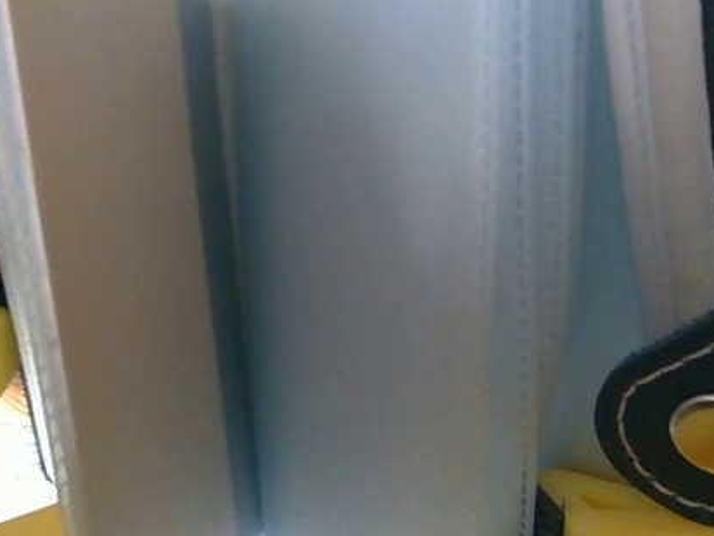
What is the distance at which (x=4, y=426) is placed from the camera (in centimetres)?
17.4

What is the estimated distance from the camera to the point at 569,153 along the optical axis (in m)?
0.088

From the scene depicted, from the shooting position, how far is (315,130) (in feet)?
0.287

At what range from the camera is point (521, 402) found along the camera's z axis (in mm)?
87

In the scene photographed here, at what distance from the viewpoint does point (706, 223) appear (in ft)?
0.282

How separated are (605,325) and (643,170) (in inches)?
0.88

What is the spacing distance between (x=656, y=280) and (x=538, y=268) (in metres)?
0.016

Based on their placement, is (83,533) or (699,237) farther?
(699,237)

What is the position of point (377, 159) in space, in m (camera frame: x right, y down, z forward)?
(0.003, -0.013, 0.083)

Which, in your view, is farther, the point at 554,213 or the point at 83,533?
the point at 554,213

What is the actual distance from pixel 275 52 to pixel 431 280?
37mm

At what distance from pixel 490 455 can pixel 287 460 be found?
34mm

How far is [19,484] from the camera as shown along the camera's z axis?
0.176 m

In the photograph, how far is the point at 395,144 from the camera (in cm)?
8.1

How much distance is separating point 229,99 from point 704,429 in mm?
71

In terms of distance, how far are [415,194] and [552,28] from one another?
0.027m

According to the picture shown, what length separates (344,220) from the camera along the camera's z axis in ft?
0.287

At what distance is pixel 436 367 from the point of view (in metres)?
0.086

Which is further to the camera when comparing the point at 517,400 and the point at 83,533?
the point at 517,400

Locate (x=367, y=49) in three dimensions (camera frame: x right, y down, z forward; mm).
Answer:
(1, -27, 82)

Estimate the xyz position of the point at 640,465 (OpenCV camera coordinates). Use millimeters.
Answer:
(31, 21, 74)
